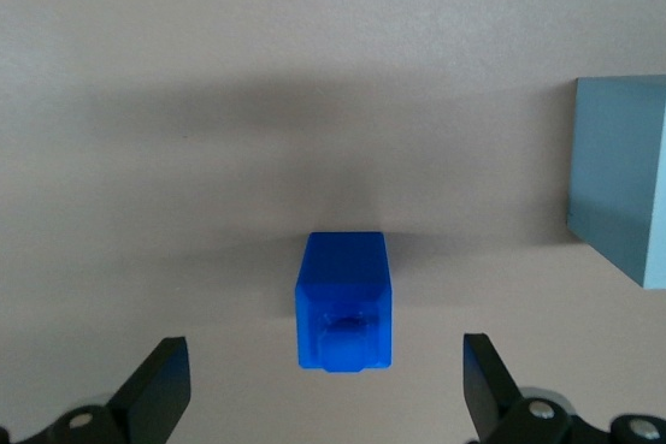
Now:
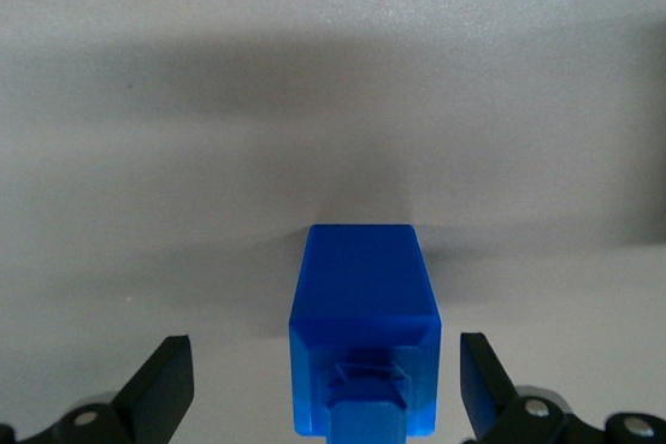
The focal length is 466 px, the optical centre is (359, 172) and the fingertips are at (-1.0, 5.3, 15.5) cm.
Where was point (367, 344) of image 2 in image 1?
[346, 301]
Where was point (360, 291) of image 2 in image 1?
[342, 270]
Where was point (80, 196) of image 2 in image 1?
[145, 204]
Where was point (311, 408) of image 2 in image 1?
[309, 345]
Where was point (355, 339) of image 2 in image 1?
[339, 297]
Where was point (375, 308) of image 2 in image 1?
[351, 278]
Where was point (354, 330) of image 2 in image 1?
[337, 291]
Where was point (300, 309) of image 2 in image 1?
[303, 279]
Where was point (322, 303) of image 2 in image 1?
[319, 273]
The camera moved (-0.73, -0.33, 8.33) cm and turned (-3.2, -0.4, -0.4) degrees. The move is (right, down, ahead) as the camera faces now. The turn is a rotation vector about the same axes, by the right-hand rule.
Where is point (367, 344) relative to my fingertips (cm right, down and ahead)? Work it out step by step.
Same point in image 1: (346, 301)
Lens distortion: small
Corrected for the turn = (346, 301) rotated by (3.2, 0.4, 0.4) degrees = (349, 273)
Disparity in y = 273 − 344 = -71 px
Pixels from centre = 273 − 172 = 101 px
Depth = (focal length × move down − pixels from centre × move ahead) ÷ disparity = (466 × (-0.33) − 101 × 8.33) ÷ (-71) = (-153.78 − 841.33) ÷ (-71) = -995.11 ÷ (-71) = 14.0 cm
Right of the camera = (x − centre x) × depth ÷ focal length = (367 − 359) × 14.0 ÷ 466 = 0.2 cm
Down from the camera = (y − centre y) × depth ÷ focal length = (344 − 172) × 14.0 ÷ 466 = 5.2 cm
From the fingertips = (right, down, depth) − fingertips = (0.2, 5.2, 14.0) − (-1.0, 5.3, 15.5) = (1.2, -0.1, -1.5) cm
Between the fingers? yes
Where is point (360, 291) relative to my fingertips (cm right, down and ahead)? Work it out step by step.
Same point in image 1: (342, 270)
Lens distortion: small
Corrected for the turn = (342, 270) rotated by (3.2, 0.4, 0.4) degrees = (345, 243)
Disparity in y = 243 − 291 = -48 px
Pixels from centre = 243 − 172 = 71 px
Depth = (focal length × move down − pixels from centre × move ahead) ÷ disparity = (466 × (-0.33) − 71 × 8.33) ÷ (-48) = (-153.78 − 591.43) ÷ (-48) = -745.21 ÷ (-48) = 15.5 cm
Right of the camera = (x − centre x) × depth ÷ focal length = (360 − 359) × 15.5 ÷ 466 = 0.0 cm
Down from the camera = (y − centre y) × depth ÷ focal length = (291 − 172) × 15.5 ÷ 466 = 4.0 cm
From the fingertips = (right, down, depth) − fingertips = (0.0, 4.0, 15.5) − (-1.0, 5.3, 15.5) = (1.0, -1.3, 0.0) cm
Between the fingers? maybe
